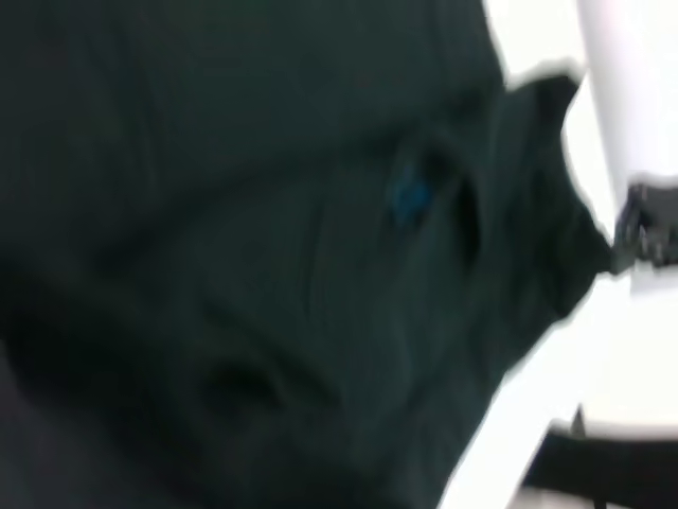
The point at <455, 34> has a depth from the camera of 473 mm.
